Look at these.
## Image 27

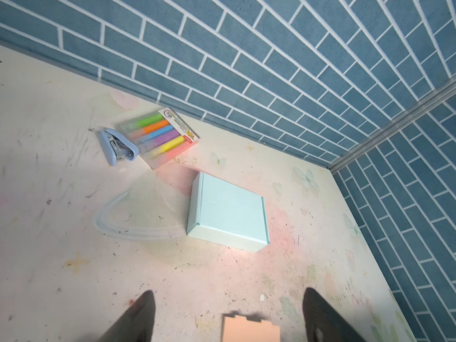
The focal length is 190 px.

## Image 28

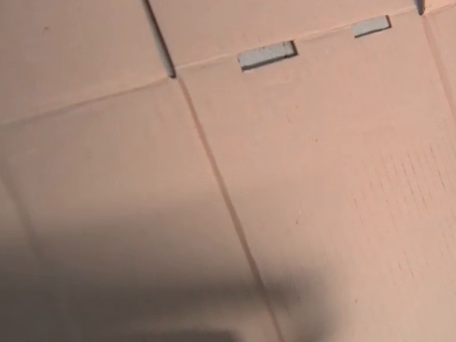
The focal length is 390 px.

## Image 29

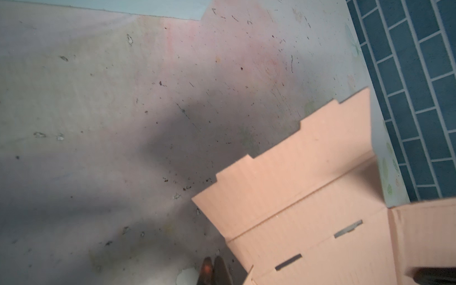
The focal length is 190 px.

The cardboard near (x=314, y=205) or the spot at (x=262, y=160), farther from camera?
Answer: the cardboard near (x=314, y=205)
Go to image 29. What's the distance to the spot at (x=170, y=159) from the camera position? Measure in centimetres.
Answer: 14.3 centimeters
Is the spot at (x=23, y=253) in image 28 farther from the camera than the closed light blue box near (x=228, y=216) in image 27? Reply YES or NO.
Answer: NO
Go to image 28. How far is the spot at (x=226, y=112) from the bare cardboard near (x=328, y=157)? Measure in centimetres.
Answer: 3.5 centimeters
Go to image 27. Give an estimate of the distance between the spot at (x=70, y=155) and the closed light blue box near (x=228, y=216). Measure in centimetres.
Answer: 26.5 centimeters
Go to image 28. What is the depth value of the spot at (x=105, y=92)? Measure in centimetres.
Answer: 10.0 centimeters
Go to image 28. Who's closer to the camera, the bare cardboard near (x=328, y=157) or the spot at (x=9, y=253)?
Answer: the spot at (x=9, y=253)
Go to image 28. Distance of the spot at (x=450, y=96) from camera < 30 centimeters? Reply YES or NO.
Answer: YES
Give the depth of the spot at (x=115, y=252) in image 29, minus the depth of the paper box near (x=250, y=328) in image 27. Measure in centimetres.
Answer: -18.6 centimeters
